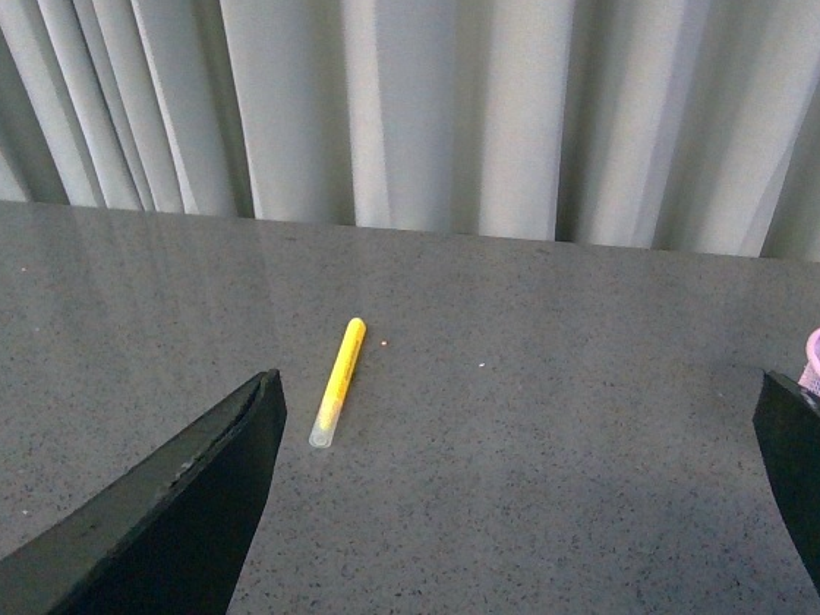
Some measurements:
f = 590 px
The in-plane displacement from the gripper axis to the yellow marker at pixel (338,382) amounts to 10.1 cm left and 22.3 cm down.
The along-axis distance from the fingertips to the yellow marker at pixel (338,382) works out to 26.3 cm.
